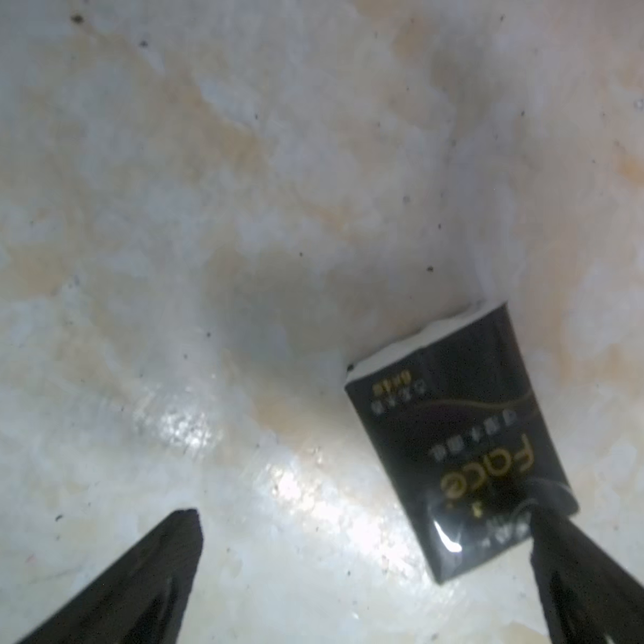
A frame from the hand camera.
Question: The black packet at (440, 394), left of the hand or right of it?
Answer: Right

Question: How far above or below the gripper's pointing line is the black packet at (440, 394) in the wrist camera image? A rough figure will do.
Answer: 3 cm up

Question: camera to the black packet at (440, 394) distance pls
A rough figure will do.
Answer: Approx. 9 cm

